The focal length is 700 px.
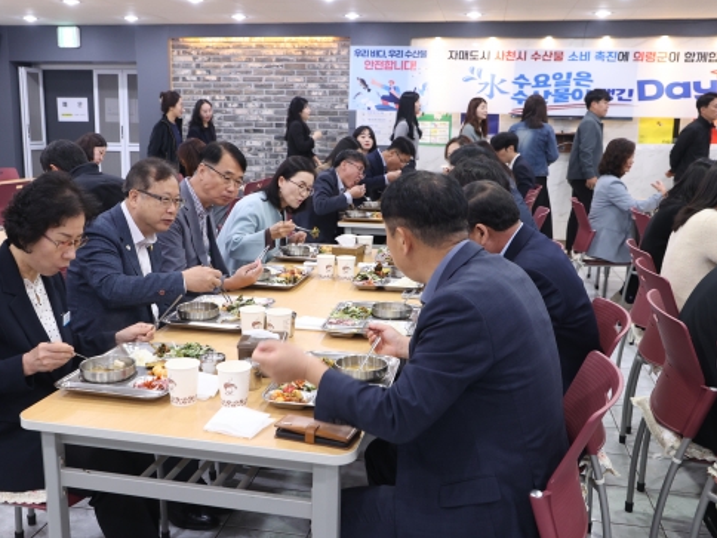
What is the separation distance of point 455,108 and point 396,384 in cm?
800

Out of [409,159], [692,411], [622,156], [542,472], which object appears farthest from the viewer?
[409,159]

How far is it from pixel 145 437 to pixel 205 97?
28.9 feet

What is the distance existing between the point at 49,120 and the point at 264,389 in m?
10.4

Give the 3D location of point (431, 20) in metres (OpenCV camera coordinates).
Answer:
(0.92, -3.13, 8.82)

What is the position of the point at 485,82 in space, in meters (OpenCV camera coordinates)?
(1.62, -2.39, 9.00)

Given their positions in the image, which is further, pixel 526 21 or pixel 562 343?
pixel 526 21

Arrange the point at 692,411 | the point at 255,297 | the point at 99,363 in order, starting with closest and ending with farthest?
the point at 99,363 → the point at 692,411 → the point at 255,297

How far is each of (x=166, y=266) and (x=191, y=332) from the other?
0.59 m

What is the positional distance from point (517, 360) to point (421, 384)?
0.22 metres

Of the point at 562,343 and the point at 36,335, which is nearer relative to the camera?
the point at 36,335

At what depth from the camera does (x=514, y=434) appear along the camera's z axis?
1.57m

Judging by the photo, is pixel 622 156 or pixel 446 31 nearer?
pixel 622 156

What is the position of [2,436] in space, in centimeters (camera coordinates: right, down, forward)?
(-100, 47, 194)

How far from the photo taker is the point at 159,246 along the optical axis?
115 inches

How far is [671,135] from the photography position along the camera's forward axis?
29.1 feet

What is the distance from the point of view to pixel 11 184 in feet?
21.3

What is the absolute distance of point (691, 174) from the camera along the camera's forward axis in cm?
416

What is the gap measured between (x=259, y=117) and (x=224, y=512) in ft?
25.2

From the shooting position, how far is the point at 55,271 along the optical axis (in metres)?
2.07

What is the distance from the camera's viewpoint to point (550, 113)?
8.94 meters

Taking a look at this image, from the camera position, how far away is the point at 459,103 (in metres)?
9.10

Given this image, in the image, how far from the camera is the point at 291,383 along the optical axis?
1875 millimetres
